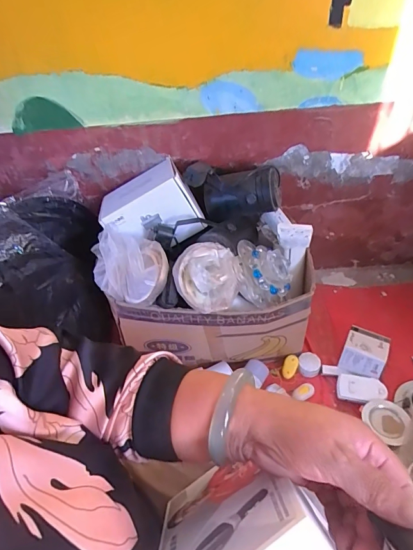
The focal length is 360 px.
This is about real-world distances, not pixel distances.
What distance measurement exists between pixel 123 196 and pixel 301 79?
0.444 m

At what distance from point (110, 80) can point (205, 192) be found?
0.298 meters

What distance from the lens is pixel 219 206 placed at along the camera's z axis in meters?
0.856

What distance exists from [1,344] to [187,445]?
163mm

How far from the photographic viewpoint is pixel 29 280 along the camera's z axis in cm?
81.7

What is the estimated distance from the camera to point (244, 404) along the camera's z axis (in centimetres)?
27.1

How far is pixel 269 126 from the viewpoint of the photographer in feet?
2.599

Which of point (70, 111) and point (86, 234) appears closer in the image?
point (70, 111)

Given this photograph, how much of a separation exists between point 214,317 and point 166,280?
4.88 inches

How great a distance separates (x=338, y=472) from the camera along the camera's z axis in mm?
228

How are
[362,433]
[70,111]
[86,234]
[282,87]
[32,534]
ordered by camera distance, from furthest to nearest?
[86,234] → [70,111] → [282,87] → [362,433] → [32,534]

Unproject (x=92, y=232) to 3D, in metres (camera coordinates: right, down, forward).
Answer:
(-0.289, -0.108, 0.919)

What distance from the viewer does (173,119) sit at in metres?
0.797

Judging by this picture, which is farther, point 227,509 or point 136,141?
point 136,141

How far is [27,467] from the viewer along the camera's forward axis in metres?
0.213

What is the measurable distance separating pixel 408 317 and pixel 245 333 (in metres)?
0.526

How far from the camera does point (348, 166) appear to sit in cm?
87.6

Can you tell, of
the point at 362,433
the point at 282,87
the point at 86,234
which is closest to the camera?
the point at 362,433

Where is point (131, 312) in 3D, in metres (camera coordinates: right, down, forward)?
(-0.161, 0.081, 0.778)

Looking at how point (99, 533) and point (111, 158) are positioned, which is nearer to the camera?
point (99, 533)

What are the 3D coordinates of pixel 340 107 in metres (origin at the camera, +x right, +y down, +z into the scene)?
(0.285, -0.354, 0.770)

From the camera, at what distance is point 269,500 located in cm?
25.0

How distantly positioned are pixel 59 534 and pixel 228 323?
1.863ft
